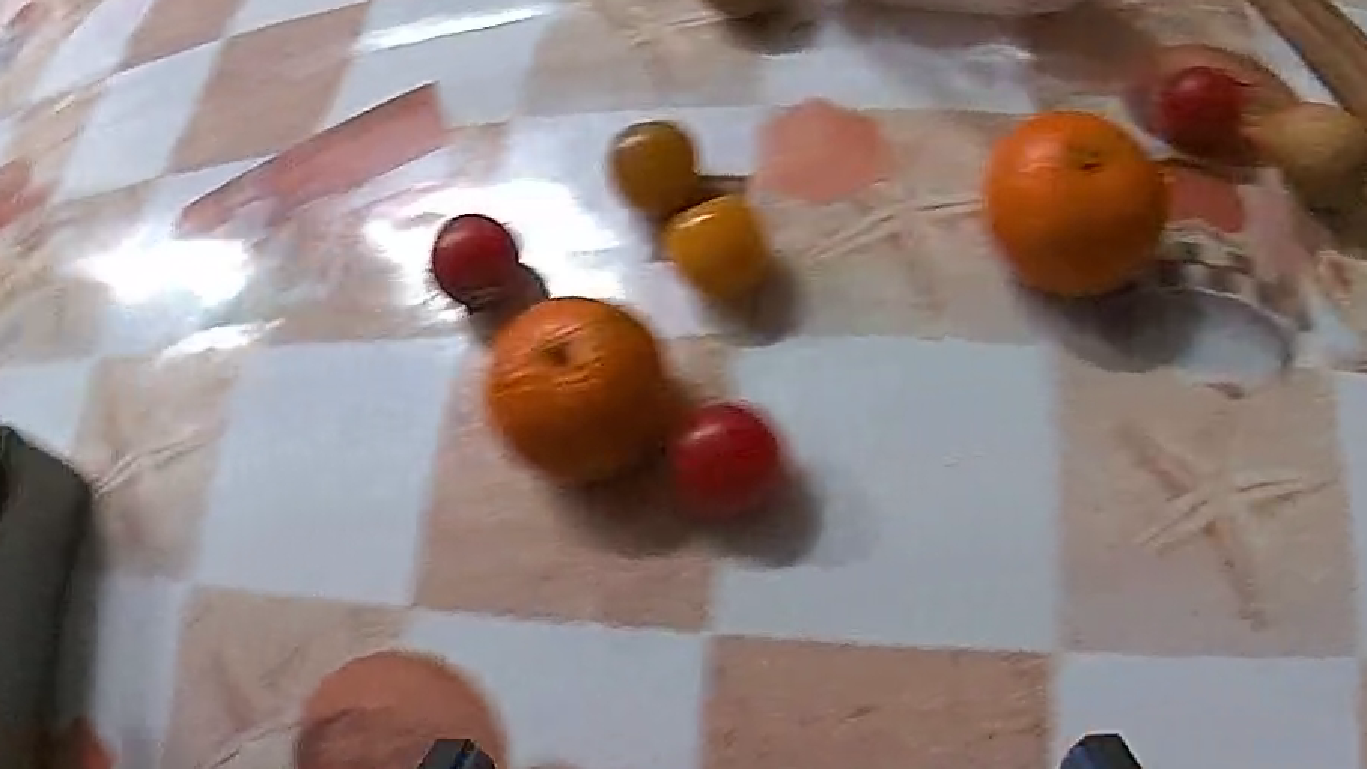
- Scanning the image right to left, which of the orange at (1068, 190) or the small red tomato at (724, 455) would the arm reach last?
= the small red tomato
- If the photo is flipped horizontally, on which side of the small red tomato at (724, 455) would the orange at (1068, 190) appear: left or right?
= left
